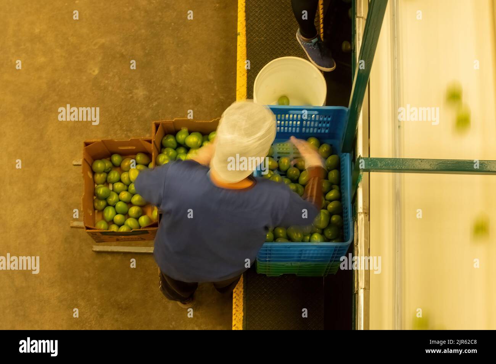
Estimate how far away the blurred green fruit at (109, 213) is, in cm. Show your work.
Edges: (109, 206), (109, 221)
Real size ≈ 12.2 cm
Size in the image = 221 − 206 = 15 px
Focal length ≈ 430 px
Distance = focal length × real size / size in the image = 430 × 12.2 / 15 = 349.7 cm
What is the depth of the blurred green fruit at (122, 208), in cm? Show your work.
Edges: (114, 208), (128, 208)
Real size ≈ 10.9 cm
Size in the image = 128 − 114 = 14 px
Distance = focal length × real size / size in the image = 430 × 10.9 / 14 = 334.8 cm
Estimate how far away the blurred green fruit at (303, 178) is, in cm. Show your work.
Edges: (307, 170), (301, 185)
Real size ≈ 10.9 cm
Size in the image = √((307 − 301)² + (185 − 170)²) = 16 px
Distance = focal length × real size / size in the image = 430 × 10.9 / 16 = 292.9 cm
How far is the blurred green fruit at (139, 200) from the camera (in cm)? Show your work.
Edges: (133, 195), (143, 205)
Real size ≈ 11.4 cm
Size in the image = √((143 − 133)² + (205 − 195)²) = 14 px
Distance = focal length × real size / size in the image = 430 × 11.4 / 14 = 350.1 cm
